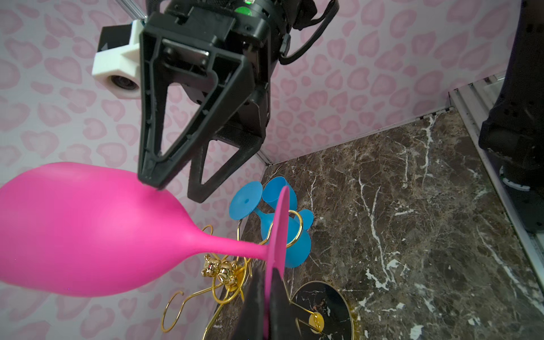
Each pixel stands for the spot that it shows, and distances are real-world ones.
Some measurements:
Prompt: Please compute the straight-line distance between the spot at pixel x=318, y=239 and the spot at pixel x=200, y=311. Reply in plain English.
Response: Straight-line distance, the spot at pixel x=318, y=239 to the spot at pixel x=200, y=311: 0.455 metres.

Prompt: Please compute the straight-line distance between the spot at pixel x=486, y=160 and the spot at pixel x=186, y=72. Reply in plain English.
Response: Straight-line distance, the spot at pixel x=486, y=160 to the spot at pixel x=186, y=72: 0.602 metres.

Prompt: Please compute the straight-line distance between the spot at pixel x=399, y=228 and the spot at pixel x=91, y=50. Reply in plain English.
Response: Straight-line distance, the spot at pixel x=399, y=228 to the spot at pixel x=91, y=50: 0.956 metres.

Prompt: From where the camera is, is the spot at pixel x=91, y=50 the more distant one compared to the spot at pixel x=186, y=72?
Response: Yes.

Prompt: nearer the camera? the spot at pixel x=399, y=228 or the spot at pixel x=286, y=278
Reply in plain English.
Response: Looking at the spot at pixel x=399, y=228 and the spot at pixel x=286, y=278, what sits nearer the lens is the spot at pixel x=399, y=228.

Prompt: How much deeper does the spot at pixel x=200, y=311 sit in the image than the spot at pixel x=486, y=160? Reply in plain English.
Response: In this image, the spot at pixel x=200, y=311 is behind the spot at pixel x=486, y=160 by roughly 0.225 metres.

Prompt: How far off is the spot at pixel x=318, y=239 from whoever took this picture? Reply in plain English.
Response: The picture puts the spot at pixel x=318, y=239 at a depth of 0.549 metres.

